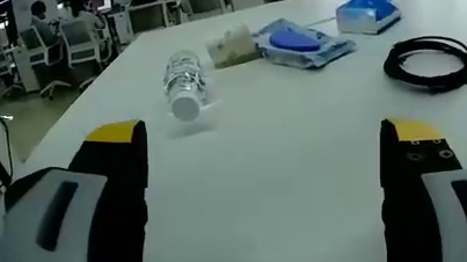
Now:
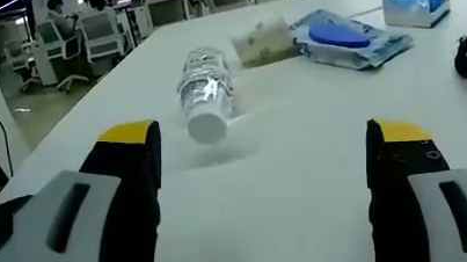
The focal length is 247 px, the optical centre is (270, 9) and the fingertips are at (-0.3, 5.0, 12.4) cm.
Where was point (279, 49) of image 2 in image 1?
[244, 53]
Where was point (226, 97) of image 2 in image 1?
[200, 91]
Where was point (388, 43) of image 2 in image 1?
[333, 47]
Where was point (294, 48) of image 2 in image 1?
[257, 52]
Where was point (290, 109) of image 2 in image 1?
[249, 99]
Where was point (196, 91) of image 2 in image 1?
[178, 84]
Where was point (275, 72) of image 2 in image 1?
[240, 72]
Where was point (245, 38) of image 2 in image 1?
[215, 44]
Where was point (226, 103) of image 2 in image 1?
[200, 96]
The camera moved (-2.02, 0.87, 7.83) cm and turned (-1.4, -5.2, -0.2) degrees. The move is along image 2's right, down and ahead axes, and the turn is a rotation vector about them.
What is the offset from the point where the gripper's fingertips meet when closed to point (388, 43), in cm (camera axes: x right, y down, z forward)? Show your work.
In image 1: (333, 47)
Lens distortion: too large to triangulate
Estimated depth: about 29.3 cm
Right of the camera: about 15.5 cm
Down from the camera: about 4.5 cm
From the fingertips = (right, down, depth) - fingertips = (15.5, 4.5, 29.3) - (-0.3, 5.0, 12.4) = (15.8, -0.5, 16.9) cm
Is that point where the fingertips would close? no
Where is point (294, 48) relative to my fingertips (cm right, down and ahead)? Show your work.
In image 1: (257, 52)
Lens distortion: small
Without the rotation = (257, 52) rotated by (1.4, 5.2, 0.2) degrees = (279, 46)
Disparity in x = 279 - 294 = -15 px
Pixels from centre = 279 - 270 = 9 px
Depth = (focal length * move right - pixels from centre * move ahead) / disparity = (247 * (-2.02) - 9 * 7.83) / (-15) = (-498.94 - 70.47) / (-15) = -569.41 / (-15) = 38.0 cm
Right of the camera: about 3.9 cm
Down from the camera: about 6.1 cm
From the fingertips = (right, down, depth) - fingertips = (3.9, 6.1, 38.0) - (-0.3, 5.0, 12.4) = (4.2, 1.1, 25.6) cm
Is that point where the fingertips would close? no
